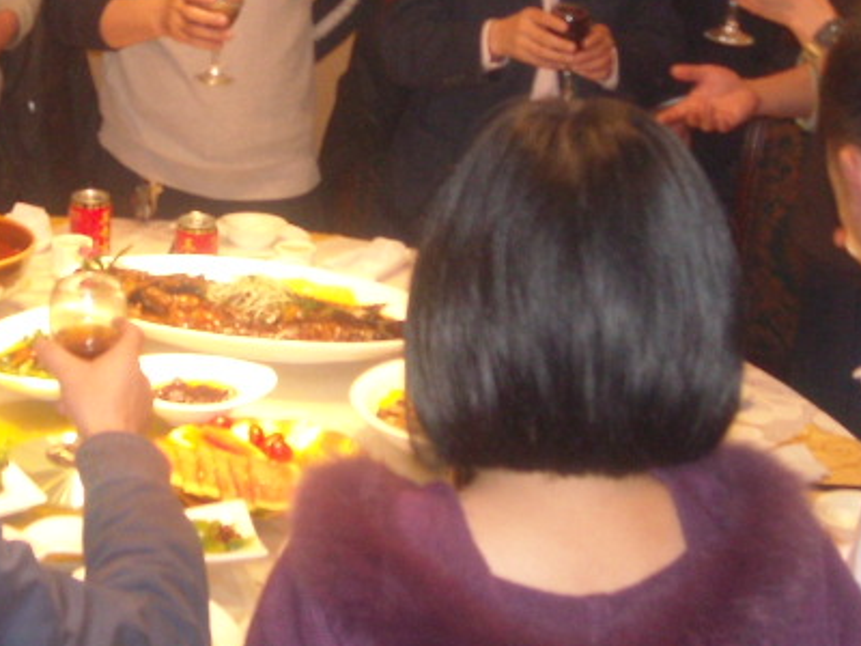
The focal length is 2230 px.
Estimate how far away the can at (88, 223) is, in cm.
351.8
